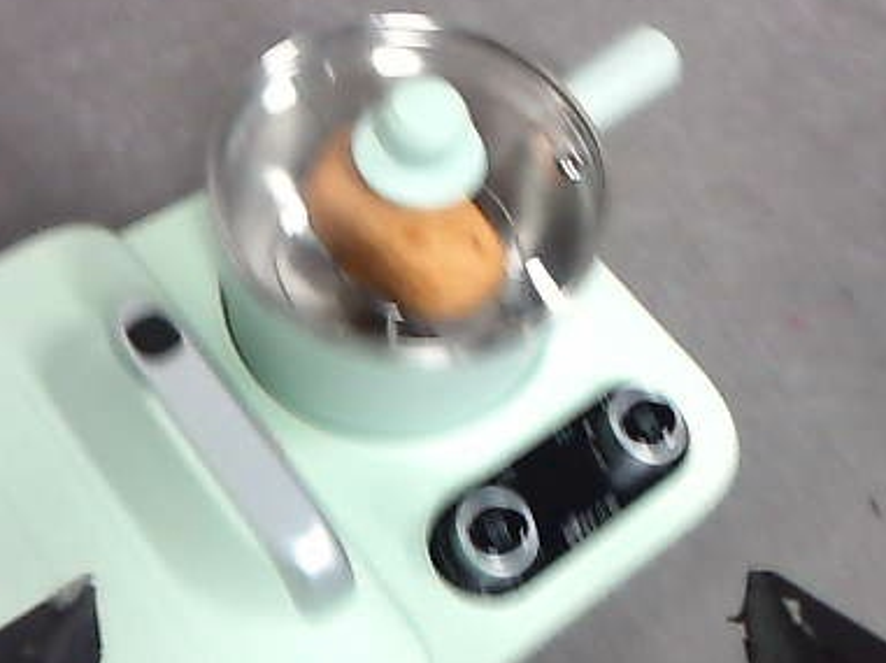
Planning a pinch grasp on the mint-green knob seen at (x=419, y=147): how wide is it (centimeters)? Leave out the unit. 4.4
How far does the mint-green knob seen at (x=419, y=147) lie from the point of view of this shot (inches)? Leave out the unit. 14.7
